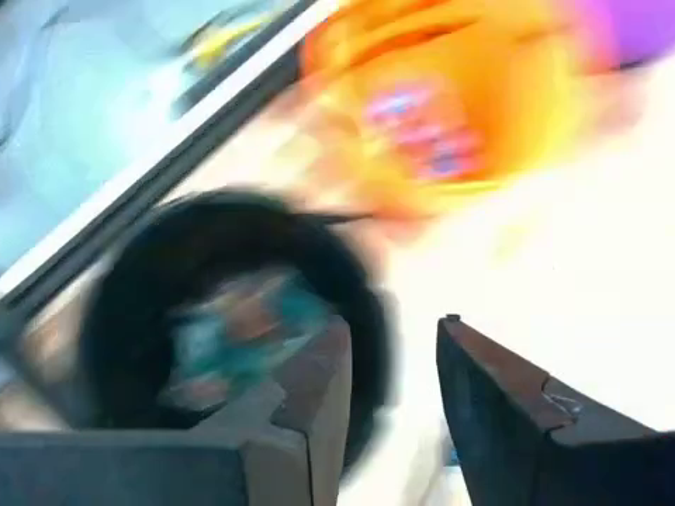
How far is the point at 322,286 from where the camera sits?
1.167ft

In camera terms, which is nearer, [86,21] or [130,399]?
[130,399]

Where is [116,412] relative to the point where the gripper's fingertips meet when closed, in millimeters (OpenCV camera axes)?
(-139, 70, 149)

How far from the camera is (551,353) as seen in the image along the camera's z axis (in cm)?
38.2

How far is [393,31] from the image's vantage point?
369mm

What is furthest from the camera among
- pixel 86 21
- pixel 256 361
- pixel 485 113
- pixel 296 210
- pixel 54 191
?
pixel 86 21

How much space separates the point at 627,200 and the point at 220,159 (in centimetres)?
37.2

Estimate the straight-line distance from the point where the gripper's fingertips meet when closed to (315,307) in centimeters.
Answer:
25.8

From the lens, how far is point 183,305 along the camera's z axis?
1.124 ft

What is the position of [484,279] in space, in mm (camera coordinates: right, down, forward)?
(128, 23, 390)

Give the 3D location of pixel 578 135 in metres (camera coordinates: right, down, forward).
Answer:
(0.227, -0.111, 0.419)

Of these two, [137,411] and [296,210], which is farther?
[137,411]

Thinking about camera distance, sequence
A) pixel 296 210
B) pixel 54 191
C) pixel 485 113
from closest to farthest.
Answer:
pixel 296 210
pixel 485 113
pixel 54 191

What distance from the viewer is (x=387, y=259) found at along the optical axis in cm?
38.9

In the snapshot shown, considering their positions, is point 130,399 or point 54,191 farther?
point 54,191

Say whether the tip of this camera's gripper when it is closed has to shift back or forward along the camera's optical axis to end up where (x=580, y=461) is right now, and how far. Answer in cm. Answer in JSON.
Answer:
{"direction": "back", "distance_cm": 6.0}

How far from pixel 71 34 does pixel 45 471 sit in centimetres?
158.9

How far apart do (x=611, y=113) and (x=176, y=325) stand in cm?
43.4

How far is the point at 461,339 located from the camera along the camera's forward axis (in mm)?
90

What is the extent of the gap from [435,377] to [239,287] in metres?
0.175

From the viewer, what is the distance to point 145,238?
0.845 feet

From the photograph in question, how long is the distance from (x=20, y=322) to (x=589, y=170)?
493 millimetres

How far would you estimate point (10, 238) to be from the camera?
119.3 cm

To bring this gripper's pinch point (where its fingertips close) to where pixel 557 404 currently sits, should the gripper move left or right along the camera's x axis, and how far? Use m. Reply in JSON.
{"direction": "right", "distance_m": 0.017}

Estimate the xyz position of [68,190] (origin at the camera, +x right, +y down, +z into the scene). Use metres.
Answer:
(-0.710, -0.165, 1.222)

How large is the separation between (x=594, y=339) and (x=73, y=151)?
1311 millimetres

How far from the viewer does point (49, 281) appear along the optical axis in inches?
14.23
